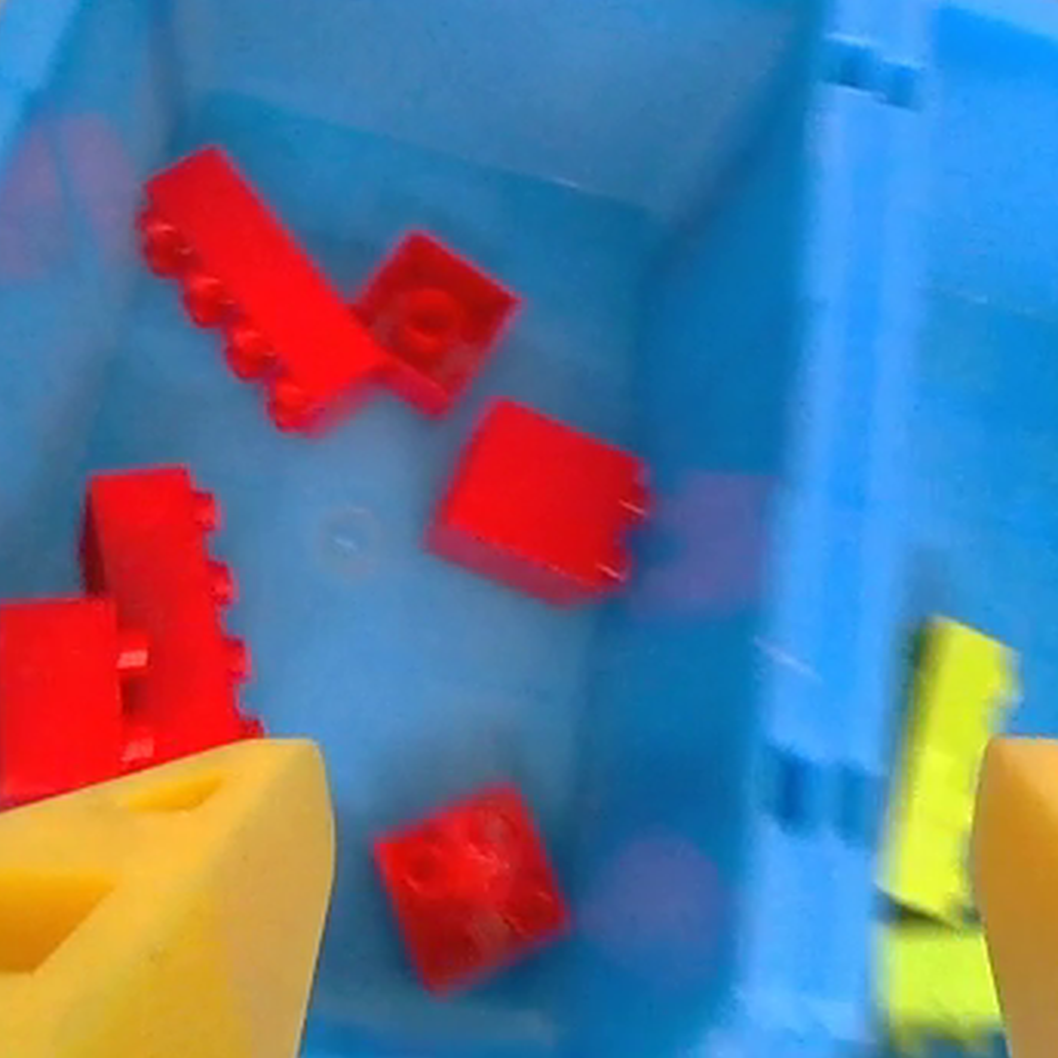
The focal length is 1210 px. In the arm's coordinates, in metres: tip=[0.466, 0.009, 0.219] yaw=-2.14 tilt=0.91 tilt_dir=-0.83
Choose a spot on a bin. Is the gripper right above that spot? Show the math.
Bin: at (860, 323)
Going straight down, the gripper lands at: (386, 861)
Offset right in the picture ~ 0.065 m
Offset up in the picture ~ 0.087 m
Picture right, in the arm's axes = (cos(yaw), sin(yaw)) = (cos(-2.14), sin(-2.14)) = (-0.539, -0.842)
Picture up, in the arm's axes = (-sin(yaw), cos(yaw)) = (0.842, -0.539)
Move = offset right * picture right + offset up * picture up = 0.065 * (-0.539, -0.842) + 0.087 * (0.842, -0.539) = (0.038, -0.102) m
New position = tip + move = (0.466, 0.009) + (0.038, -0.102) = (0.504, -0.093) m
Distance to move = sqrt(0.038**2 + (-0.102)**2) = 0.109 m
Lined up (within 0.02 m)? 0.109 >= 0.02, so no
